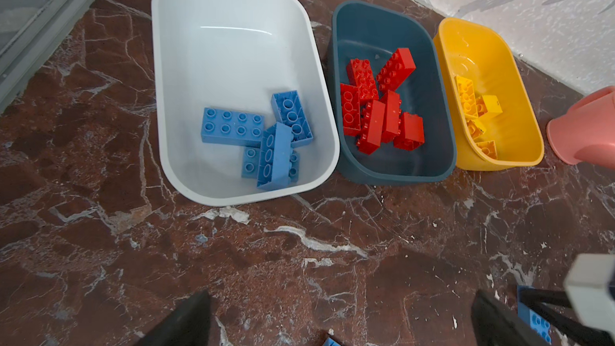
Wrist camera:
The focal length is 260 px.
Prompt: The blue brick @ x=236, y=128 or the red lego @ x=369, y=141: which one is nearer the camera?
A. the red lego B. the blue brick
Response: B.

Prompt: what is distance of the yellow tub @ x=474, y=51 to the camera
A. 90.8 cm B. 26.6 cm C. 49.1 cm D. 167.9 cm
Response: C.

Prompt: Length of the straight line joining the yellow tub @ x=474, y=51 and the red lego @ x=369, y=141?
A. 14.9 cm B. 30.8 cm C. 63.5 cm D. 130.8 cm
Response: B.

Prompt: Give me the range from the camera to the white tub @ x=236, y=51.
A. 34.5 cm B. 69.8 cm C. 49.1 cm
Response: A.

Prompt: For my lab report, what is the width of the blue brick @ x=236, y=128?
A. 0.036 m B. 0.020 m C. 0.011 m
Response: A.

